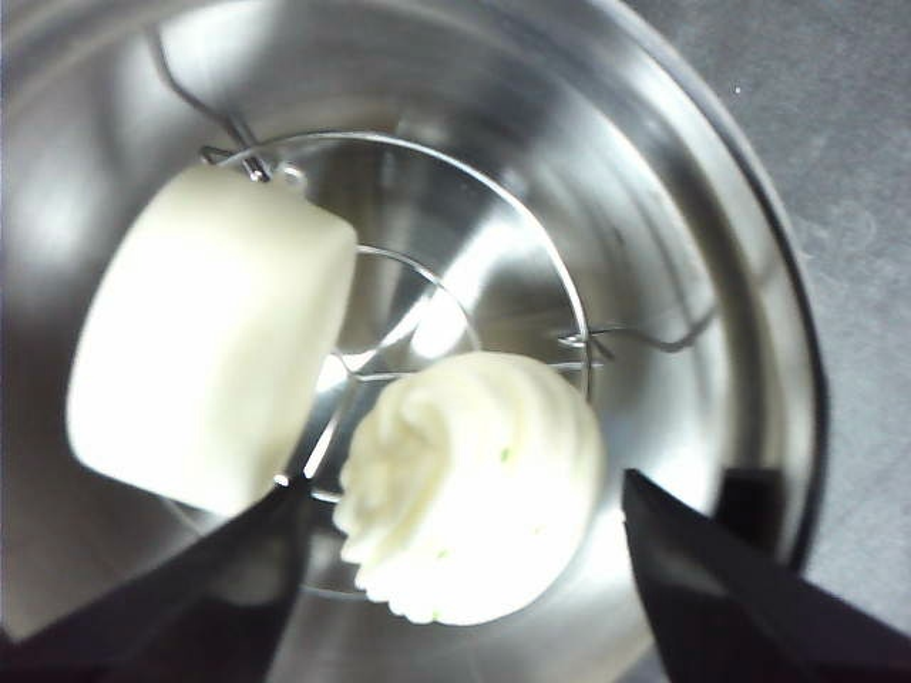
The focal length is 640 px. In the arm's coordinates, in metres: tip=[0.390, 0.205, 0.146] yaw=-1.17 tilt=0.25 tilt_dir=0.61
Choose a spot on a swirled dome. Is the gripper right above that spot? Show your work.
Swirled dome: pixel (470, 484)
Where the gripper would land: (472, 493)
Offset right in the picture: about 0.000 m
Offset up in the picture: about 0.004 m
Picture right, in the arm's axes = (cos(yaw), sin(yaw)) = (cos(-1.17), sin(-1.17)) = (0.390, -0.921)
Picture up, in the arm's axes = (-sin(yaw), cos(yaw)) = (0.921, 0.390)
Move = offset right * picture right + offset up * picture up = 0.000 * (0.390, -0.921) + 0.004 * (0.921, 0.390) = (0.004, 0.002) m
Target = tip + move = (0.390, 0.205) + (0.004, 0.002) = (0.394, 0.207) m
Distance to move = sqrt(0.004^2 + 0.002^2) = 0.004 m
Lined up (within 0.02 m)? 0.004 < 0.02, so yes
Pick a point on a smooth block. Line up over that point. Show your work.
Smooth block: pixel (207, 350)
Where the gripper would land: (472, 493)
Offset right in the picture: about -0.042 m
Offset up in the picture: about 0.030 m
Picture right, in the arm's axes = (cos(yaw), sin(yaw)) = (cos(-1.17), sin(-1.17)) = (0.390, -0.921)
Picture up, in the arm's axes = (-sin(yaw), cos(yaw)) = (0.921, 0.390)
Move = offset right * picture right + offset up * picture up = -0.042 * (0.390, -0.921) + 0.030 * (0.921, 0.390) = (0.011, 0.050) m
Target = tip + move = (0.390, 0.205) + (0.011, 0.050) = (0.401, 0.255) m
Distance to move = sqrt(0.011^2 + 0.050^2) = 0.051 m
Already lined up (within 0.02 m)? 0.051 >= 0.02, so no
